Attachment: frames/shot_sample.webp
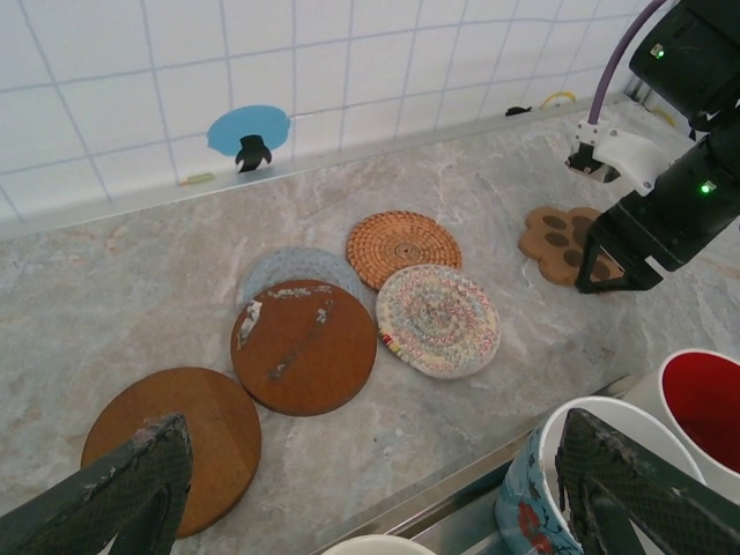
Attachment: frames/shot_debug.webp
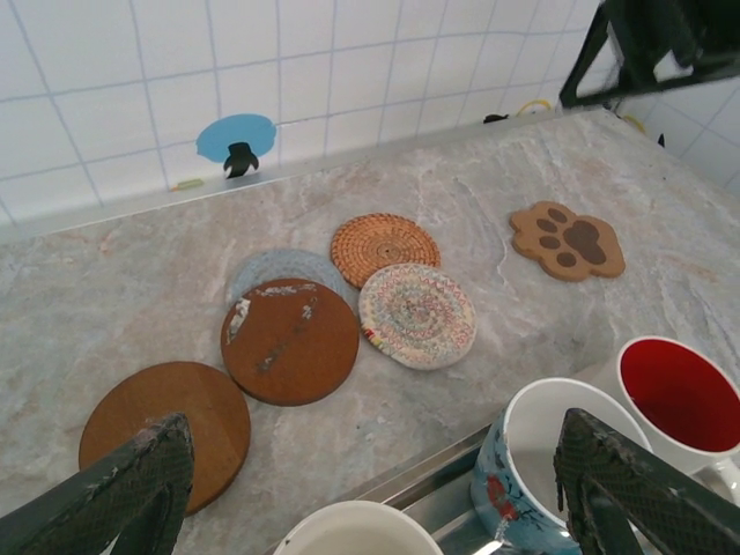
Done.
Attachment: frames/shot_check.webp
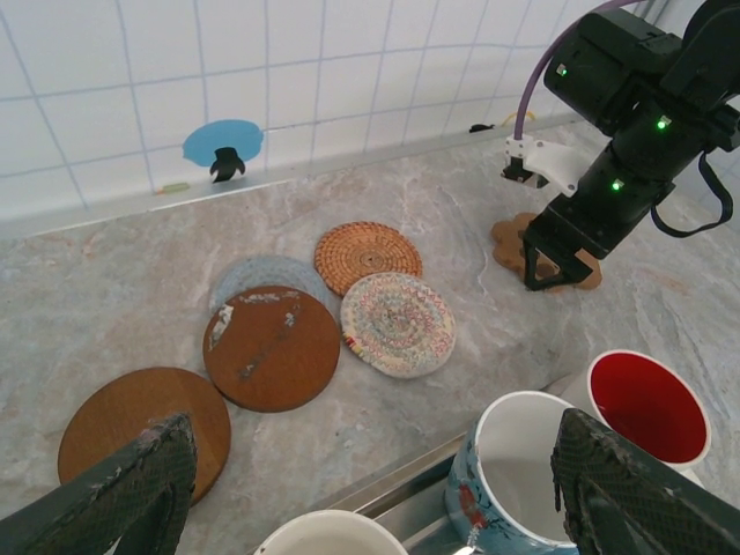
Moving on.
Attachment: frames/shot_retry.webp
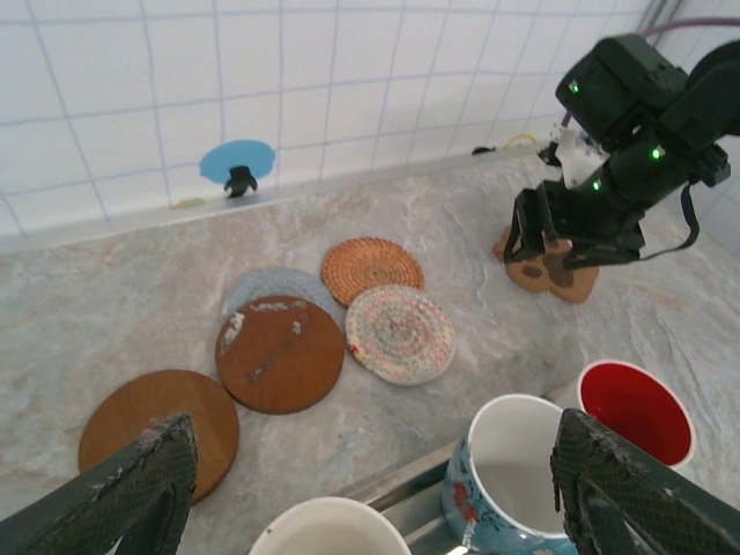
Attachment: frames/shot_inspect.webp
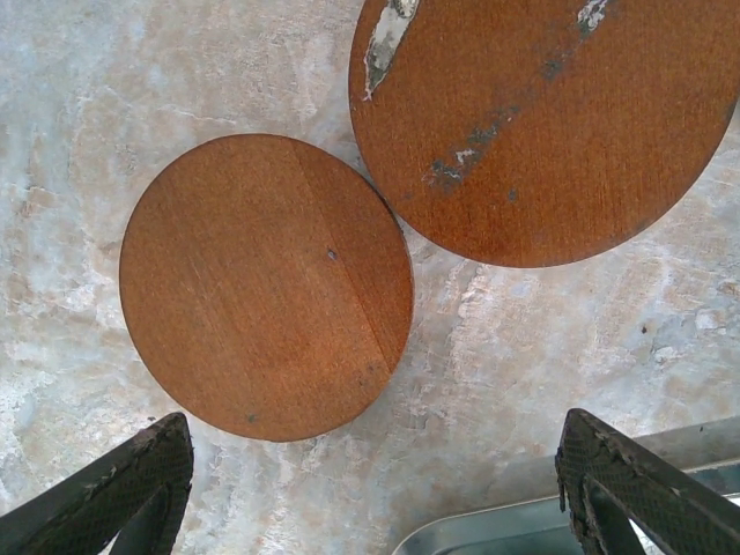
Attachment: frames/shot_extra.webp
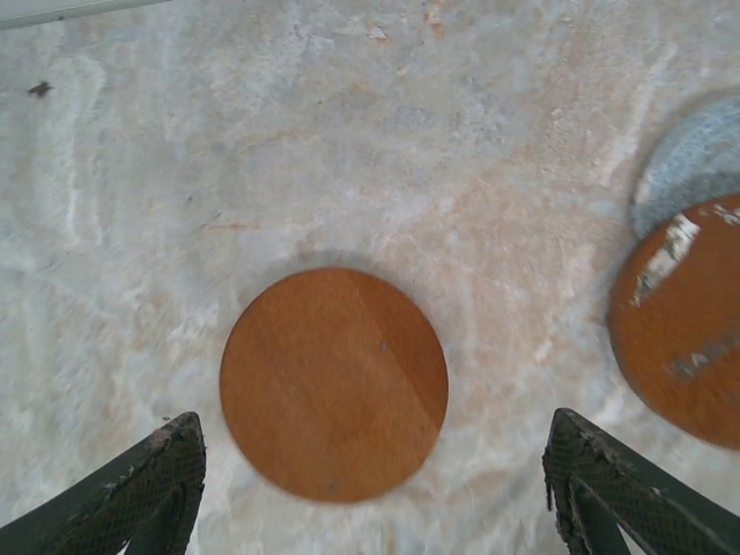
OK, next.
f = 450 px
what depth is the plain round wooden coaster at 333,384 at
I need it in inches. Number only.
8.3
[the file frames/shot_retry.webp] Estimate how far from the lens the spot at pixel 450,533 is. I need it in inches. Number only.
12.6
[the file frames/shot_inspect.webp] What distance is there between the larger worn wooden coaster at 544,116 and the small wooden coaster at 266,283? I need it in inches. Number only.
4.1
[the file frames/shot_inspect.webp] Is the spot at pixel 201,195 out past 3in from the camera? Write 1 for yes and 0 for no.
1
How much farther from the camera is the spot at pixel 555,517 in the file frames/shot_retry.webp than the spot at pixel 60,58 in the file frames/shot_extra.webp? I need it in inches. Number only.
2.9
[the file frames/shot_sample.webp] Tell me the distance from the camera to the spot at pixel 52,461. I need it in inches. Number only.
11.2
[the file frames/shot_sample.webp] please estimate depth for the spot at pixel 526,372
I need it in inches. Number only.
14.2
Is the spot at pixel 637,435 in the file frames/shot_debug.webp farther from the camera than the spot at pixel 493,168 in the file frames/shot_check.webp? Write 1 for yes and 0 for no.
0
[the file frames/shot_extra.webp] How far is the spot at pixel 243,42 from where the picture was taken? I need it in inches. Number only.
9.8
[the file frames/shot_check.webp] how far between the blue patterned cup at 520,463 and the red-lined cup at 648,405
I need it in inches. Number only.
4.4
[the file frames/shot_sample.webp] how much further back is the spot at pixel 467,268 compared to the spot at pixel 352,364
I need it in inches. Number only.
3.6
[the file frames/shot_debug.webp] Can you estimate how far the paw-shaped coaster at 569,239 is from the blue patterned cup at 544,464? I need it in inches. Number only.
10.1
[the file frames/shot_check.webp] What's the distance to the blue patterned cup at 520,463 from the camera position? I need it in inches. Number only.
12.2
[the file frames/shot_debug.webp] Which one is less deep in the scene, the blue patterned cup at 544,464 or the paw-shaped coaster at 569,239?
blue patterned cup
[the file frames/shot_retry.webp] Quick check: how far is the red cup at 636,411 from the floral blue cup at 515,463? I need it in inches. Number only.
4.3
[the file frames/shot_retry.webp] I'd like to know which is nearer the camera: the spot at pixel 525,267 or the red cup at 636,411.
red cup at 636,411
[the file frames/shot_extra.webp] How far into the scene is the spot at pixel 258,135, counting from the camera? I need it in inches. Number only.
9.5
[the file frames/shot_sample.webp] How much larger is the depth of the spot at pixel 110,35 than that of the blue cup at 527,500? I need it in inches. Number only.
5.6
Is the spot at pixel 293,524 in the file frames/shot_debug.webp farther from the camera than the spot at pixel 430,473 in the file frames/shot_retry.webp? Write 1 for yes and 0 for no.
0
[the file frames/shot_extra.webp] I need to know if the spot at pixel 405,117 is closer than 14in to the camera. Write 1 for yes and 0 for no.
1
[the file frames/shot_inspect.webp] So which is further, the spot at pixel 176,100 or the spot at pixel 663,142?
spot at pixel 176,100
